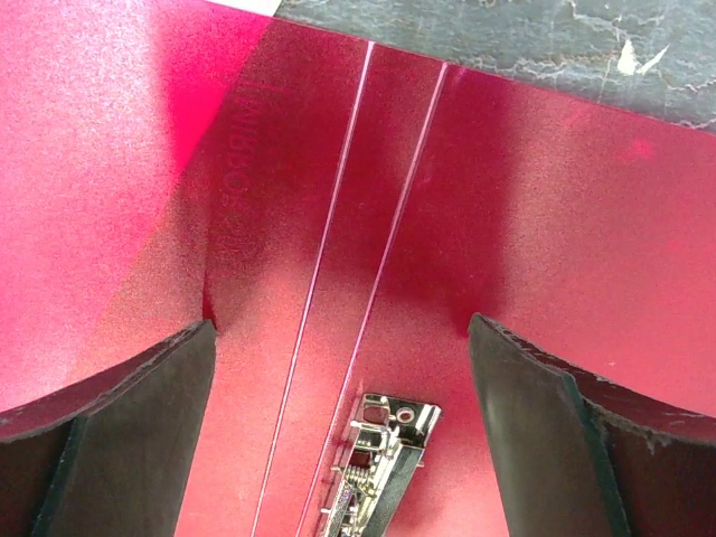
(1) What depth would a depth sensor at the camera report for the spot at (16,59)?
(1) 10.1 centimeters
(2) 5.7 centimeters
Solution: 1
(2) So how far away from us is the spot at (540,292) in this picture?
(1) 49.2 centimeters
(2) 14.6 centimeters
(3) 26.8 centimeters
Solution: 2
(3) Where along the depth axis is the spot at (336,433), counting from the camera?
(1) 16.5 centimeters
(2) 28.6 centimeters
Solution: 1
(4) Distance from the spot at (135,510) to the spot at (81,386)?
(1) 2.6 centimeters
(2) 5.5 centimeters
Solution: 1
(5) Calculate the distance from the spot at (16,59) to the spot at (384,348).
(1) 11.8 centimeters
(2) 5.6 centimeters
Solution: 1
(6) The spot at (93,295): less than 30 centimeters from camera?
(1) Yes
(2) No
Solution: 1
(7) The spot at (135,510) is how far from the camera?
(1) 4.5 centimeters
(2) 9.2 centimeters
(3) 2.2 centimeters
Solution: 2
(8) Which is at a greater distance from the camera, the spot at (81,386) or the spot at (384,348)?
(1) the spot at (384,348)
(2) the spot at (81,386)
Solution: 1
